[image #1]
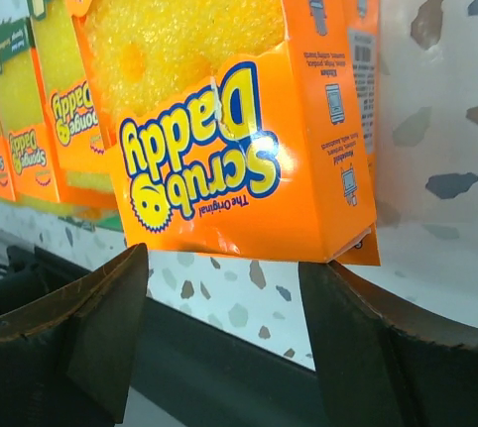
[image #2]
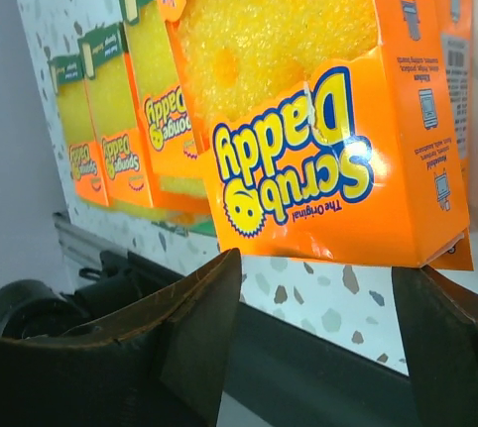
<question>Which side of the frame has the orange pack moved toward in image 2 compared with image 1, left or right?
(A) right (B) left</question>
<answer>A</answer>
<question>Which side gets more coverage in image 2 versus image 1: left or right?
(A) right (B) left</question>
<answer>B</answer>
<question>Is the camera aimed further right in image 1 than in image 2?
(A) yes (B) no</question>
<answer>A</answer>
